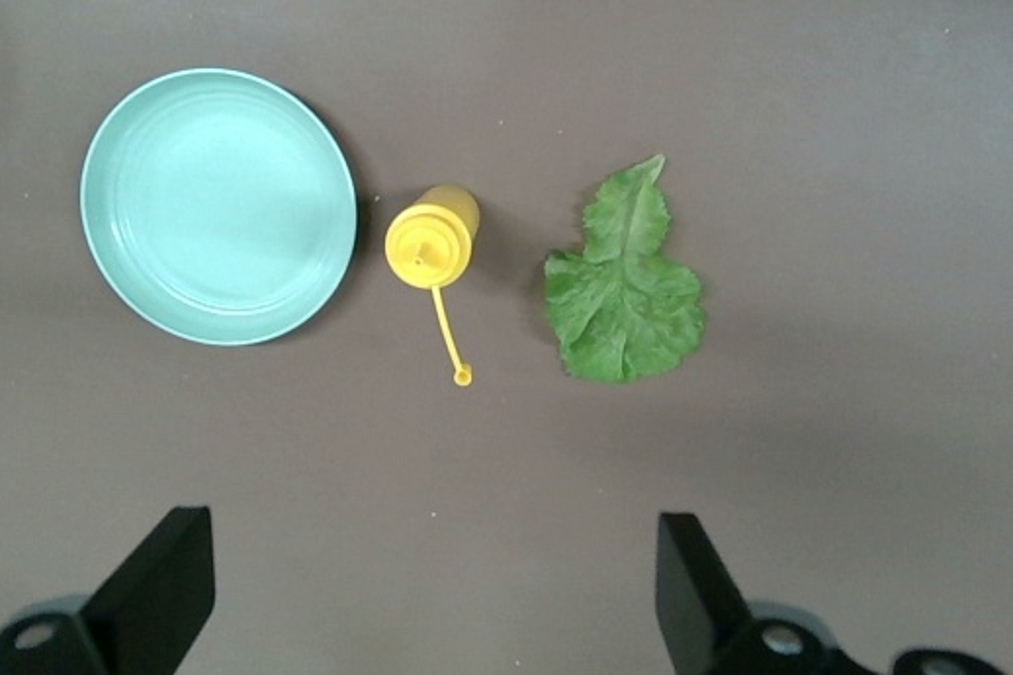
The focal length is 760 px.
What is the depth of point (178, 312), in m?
0.560
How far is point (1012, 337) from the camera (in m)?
0.563
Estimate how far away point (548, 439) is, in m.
0.589
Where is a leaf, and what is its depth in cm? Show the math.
Position in the image: (624, 304)
Opposite edges: (594, 198), (645, 374)
Apparent size = √((645 - 594)² + (374 - 198)²) = 183 px
Physical size ≈ 13.9 cm
Depth = focal length · physical size / apparent size = 760 · 13.9 / 183 = 57.7 cm
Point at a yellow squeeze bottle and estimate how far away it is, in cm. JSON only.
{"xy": [433, 231], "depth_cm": 40.6}
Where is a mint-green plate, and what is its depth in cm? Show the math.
Position in the image: (220, 200)
Opposite edges: (218, 69), (218, 343)
Apparent size = 343 - 69 = 274 px
Physical size ≈ 19.7 cm
Depth = focal length · physical size / apparent size = 760 · 19.7 / 274 = 54.6 cm
